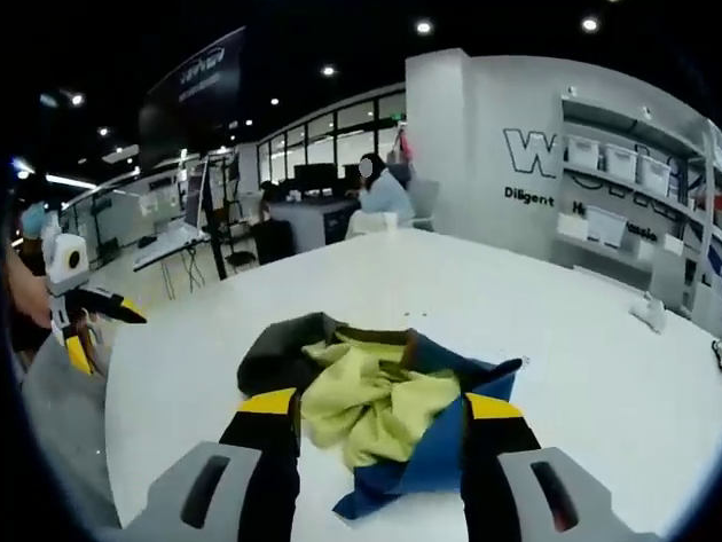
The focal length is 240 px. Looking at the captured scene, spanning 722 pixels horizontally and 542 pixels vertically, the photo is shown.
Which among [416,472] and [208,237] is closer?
[416,472]

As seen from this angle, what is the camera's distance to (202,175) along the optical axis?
0.576 metres

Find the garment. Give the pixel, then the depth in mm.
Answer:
(379, 393), 230 mm

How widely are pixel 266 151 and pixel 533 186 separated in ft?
21.086

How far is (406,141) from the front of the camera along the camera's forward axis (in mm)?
2388

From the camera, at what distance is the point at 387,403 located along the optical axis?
232 mm

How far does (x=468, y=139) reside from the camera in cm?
204.2

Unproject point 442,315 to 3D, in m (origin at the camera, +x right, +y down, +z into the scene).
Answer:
(0.154, 0.083, 0.434)

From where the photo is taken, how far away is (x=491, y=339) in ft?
1.164

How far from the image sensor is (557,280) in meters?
0.555

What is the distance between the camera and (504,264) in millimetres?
678

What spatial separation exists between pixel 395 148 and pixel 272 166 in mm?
4742

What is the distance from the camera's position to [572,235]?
51.28 inches

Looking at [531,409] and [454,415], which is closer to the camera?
[454,415]

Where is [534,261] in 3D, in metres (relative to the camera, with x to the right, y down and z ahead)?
(0.608, -0.041, 0.700)

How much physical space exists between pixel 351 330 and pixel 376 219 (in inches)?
68.55

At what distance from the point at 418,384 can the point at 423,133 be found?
8.830 ft

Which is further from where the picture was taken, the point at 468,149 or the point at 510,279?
the point at 468,149
